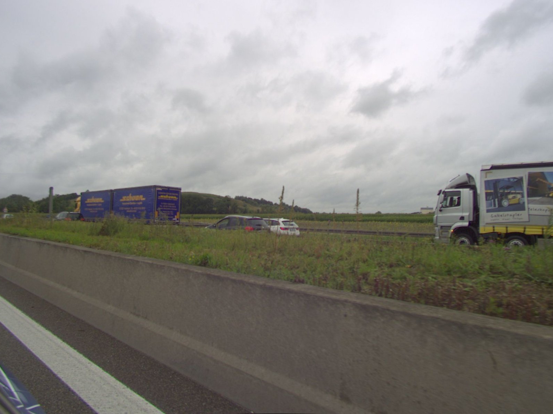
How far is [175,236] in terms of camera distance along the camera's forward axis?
7.00 meters

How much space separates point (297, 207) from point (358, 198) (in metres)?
1.38

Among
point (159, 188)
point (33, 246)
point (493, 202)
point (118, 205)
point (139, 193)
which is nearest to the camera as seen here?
point (33, 246)

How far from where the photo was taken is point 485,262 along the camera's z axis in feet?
11.2

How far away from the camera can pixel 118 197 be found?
3402 centimetres

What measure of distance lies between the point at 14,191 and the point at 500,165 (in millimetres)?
84545

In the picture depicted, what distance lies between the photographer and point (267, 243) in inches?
220

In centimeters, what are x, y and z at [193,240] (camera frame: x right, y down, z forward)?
(-146, 59, 609)

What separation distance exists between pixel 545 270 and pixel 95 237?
784cm

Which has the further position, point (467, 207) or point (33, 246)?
point (467, 207)

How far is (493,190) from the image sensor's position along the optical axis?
15.5 m

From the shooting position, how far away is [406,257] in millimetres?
3957

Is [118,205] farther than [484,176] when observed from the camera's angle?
Yes

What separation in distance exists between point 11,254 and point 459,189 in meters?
17.1

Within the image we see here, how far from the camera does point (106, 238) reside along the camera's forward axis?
7.69 meters

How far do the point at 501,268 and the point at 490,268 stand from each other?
153 mm

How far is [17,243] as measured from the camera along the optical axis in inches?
297

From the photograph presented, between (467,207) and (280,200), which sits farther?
(467,207)

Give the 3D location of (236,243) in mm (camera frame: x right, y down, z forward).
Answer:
(-678, 602, 5930)

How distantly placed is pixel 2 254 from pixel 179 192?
21662mm

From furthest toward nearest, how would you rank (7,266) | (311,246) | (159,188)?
(159,188)
(7,266)
(311,246)

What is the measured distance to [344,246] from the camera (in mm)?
4539

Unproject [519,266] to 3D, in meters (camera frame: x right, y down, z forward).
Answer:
(2.32, 0.55, 3.29)
